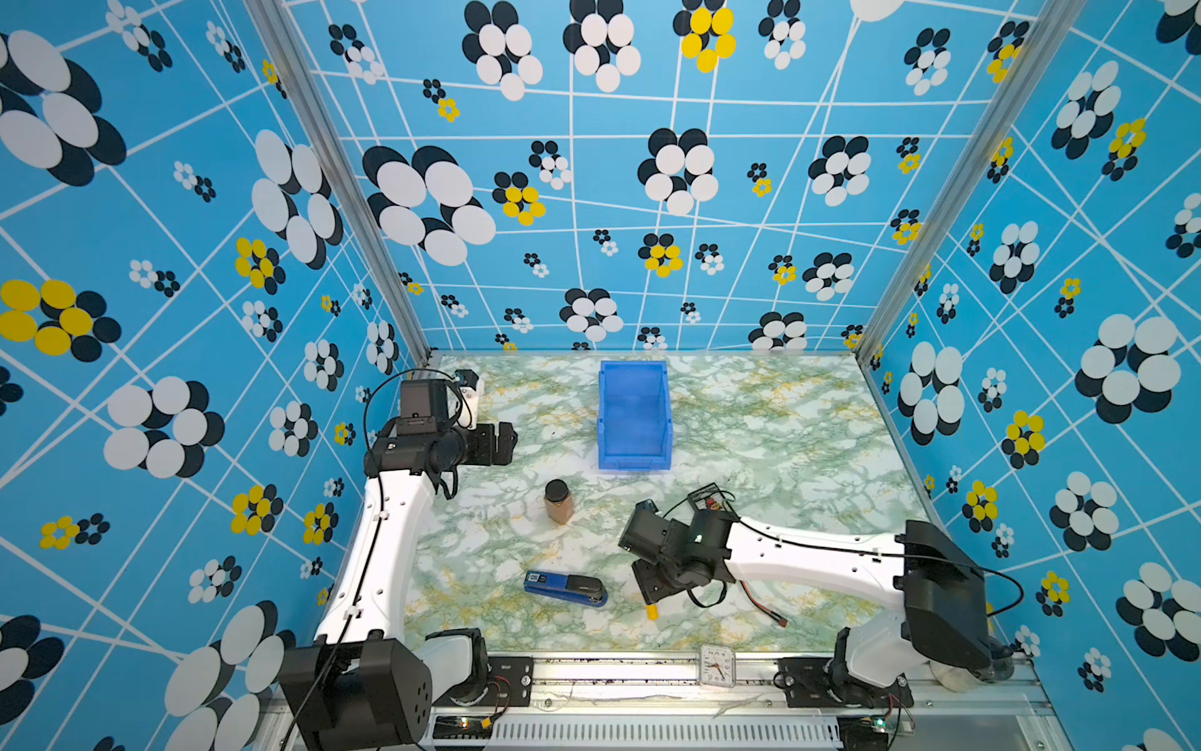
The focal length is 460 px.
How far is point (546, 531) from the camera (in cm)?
92.1
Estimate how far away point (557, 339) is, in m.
1.230
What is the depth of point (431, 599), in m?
0.841
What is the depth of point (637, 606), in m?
0.830
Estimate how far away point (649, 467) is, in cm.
96.9
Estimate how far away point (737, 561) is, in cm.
52.3
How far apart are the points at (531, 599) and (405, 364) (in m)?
0.699
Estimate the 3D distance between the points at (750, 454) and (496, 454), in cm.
58.1
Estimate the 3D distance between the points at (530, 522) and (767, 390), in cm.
65.3
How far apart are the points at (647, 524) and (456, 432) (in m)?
0.302
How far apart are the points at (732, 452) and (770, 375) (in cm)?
26.8
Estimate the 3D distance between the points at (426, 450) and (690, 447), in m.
0.642
